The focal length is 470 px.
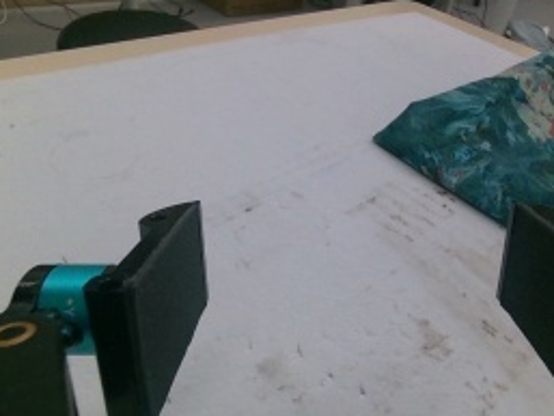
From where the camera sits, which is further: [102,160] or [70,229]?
[102,160]

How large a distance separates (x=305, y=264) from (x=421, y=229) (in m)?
0.076

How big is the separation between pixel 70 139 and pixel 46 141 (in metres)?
0.013

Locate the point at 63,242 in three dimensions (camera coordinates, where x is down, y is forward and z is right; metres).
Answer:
(0.017, 0.231, -0.101)

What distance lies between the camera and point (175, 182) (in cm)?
27.6

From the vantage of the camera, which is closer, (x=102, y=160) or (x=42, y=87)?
(x=102, y=160)

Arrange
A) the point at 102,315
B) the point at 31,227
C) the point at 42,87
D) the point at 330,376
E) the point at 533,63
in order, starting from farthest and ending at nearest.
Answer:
the point at 533,63 > the point at 42,87 > the point at 31,227 > the point at 330,376 > the point at 102,315

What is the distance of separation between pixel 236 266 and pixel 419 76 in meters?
0.302

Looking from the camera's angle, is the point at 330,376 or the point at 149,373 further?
the point at 330,376

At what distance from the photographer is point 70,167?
0.278m

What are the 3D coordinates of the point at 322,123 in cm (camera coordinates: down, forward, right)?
(-6.1, 34.5, 3.4)

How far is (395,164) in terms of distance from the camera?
1.021 feet

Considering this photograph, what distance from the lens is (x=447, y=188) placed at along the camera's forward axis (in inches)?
11.67

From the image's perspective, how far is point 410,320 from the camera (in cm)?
21.1

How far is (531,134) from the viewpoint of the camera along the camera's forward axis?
346 millimetres

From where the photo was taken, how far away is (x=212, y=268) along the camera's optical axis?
224 mm

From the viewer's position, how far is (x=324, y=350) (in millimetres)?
194

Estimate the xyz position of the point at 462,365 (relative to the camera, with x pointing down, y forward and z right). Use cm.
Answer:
(6.8, 19.4, 8.0)

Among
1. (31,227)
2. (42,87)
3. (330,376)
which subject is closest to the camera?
(330,376)

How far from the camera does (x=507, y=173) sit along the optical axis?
0.918 feet

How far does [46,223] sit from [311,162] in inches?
6.10

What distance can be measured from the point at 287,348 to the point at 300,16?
0.441 m

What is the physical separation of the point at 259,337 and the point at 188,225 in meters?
0.109
